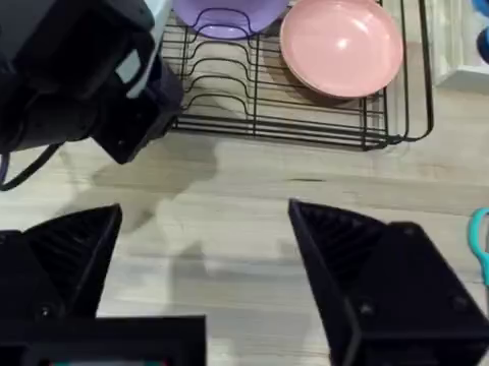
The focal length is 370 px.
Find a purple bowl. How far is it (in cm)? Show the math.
Position in the image: (225, 15)
Edges: (180, 19), (275, 19)
Size in pixels = 275 − 180 = 95 px
Real size ≈ 13.7 cm
Depth = focal length × real size ÷ size in pixels = 370 × 13.7 ÷ 95 = 53.4 cm
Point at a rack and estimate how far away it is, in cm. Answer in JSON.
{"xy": [278, 102], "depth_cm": 54.8}
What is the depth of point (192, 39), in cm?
56.8
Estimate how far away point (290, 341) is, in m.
0.472
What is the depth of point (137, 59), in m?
0.231
